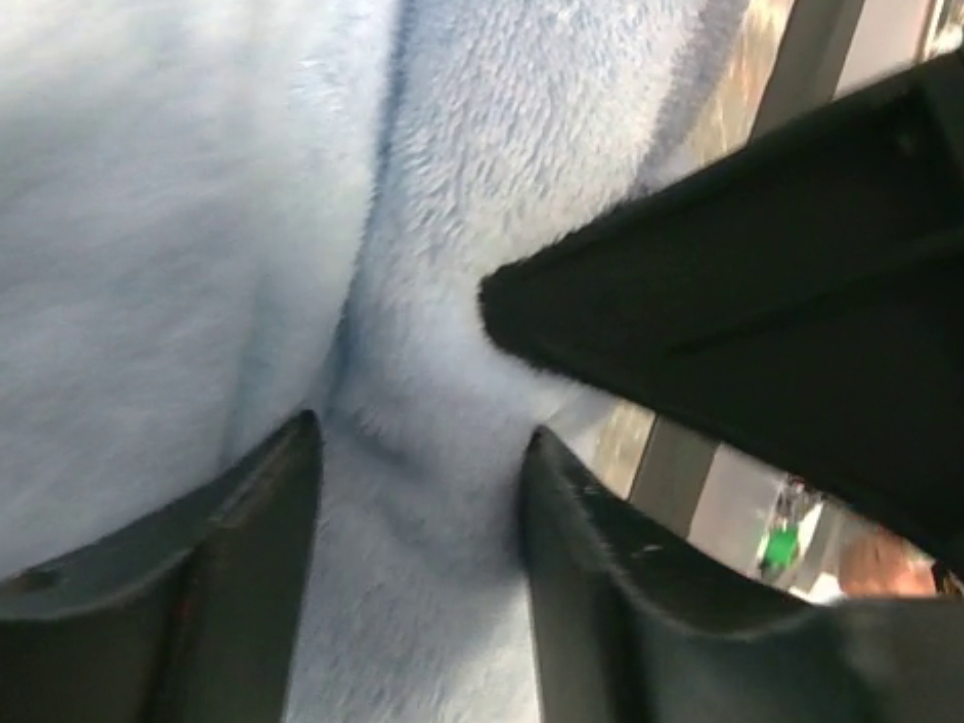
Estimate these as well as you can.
<question>Depth of the blue towel at [567, 27] from the viewer in cm? Roughly is fine.</question>
<answer>13</answer>
<question>Left or right of the gripper: the blue towel at [567, 27]?</question>
<answer>right</answer>
